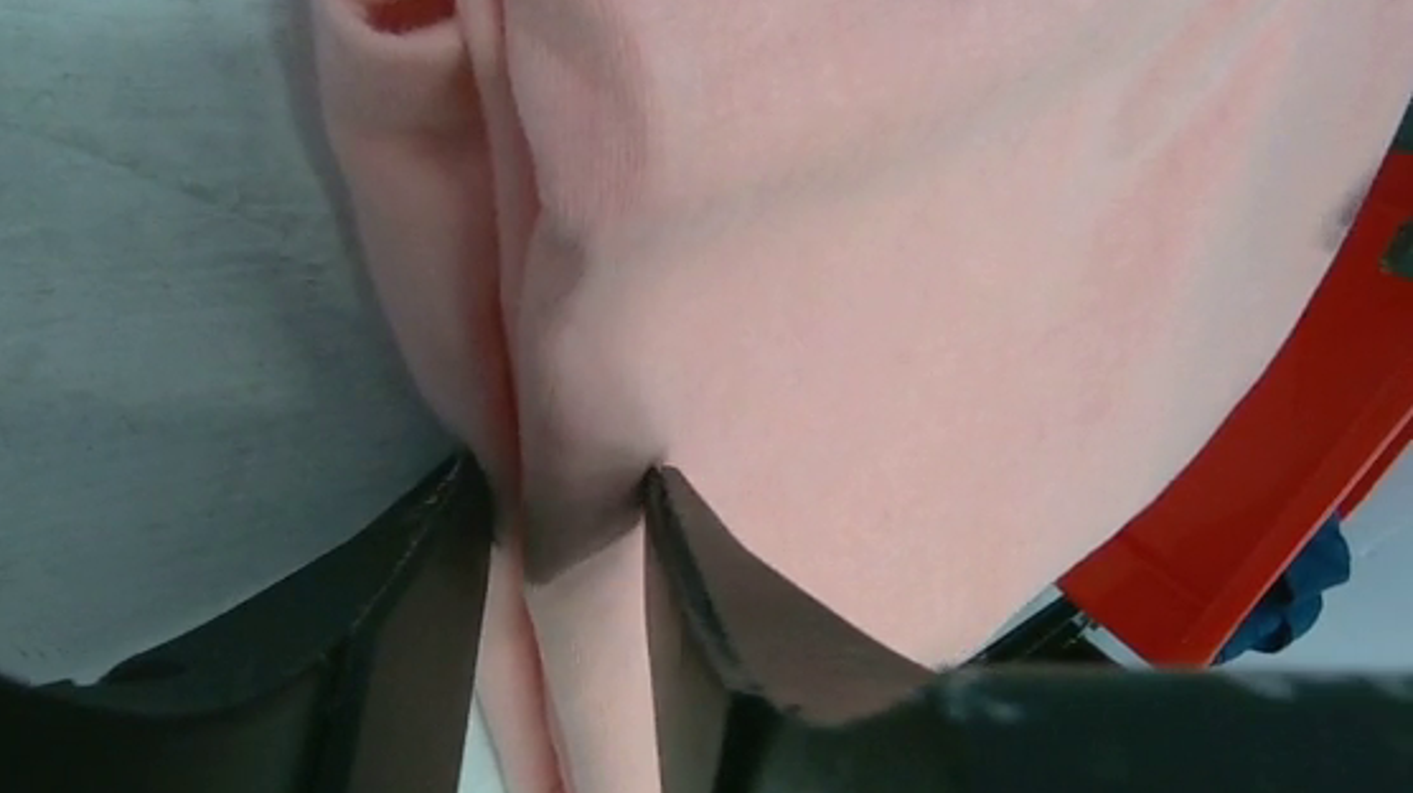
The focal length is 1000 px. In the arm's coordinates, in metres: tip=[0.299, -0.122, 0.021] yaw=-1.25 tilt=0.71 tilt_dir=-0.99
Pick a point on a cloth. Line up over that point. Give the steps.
Cloth: at (862, 135)
Spot straight below the gripper: (561, 484)
Gap right in the picture ≈ 0.031 m
Gap up in the picture ≈ 0.055 m
Picture right, in the arm's axes = (cos(yaw), sin(yaw)) = (cos(-1.25), sin(-1.25)) = (0.315, -0.949)
Picture up, in the arm's axes = (-sin(yaw), cos(yaw)) = (0.949, 0.315)
Move = gap right × picture right + gap up × picture up = 0.031 × (0.315, -0.949) + 0.055 × (0.949, 0.315) = (0.062, -0.012) m
Goal = tip + move = (0.299, -0.122) + (0.062, -0.012) = (0.361, -0.134) m
Length of the move = √(0.062² + (-0.012)²) = 0.063 m
Lined up to begin with (within 0.02 m)? 0.063 ≥ 0.02, so no
